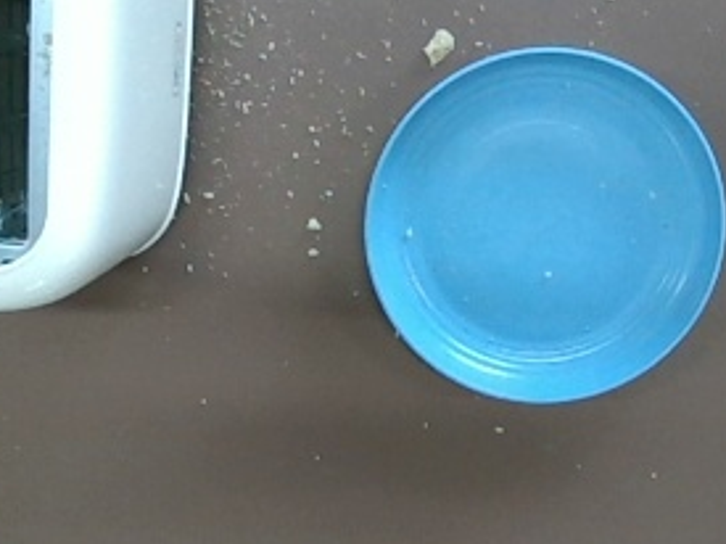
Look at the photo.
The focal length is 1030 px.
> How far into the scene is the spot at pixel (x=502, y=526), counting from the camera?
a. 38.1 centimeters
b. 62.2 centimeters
b. 62.2 centimeters
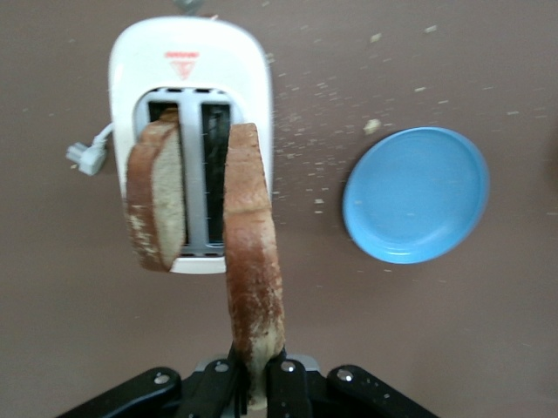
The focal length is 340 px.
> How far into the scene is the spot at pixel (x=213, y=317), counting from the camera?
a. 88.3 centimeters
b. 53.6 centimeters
b. 53.6 centimeters
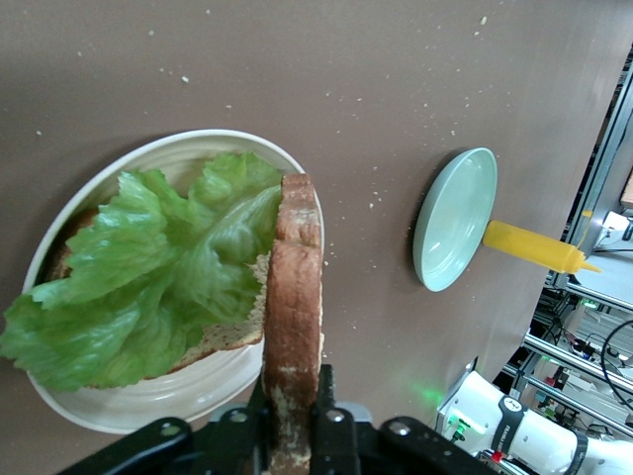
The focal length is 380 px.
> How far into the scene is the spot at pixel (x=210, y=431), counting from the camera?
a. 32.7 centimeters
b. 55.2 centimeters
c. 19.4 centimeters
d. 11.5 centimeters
d. 11.5 centimeters
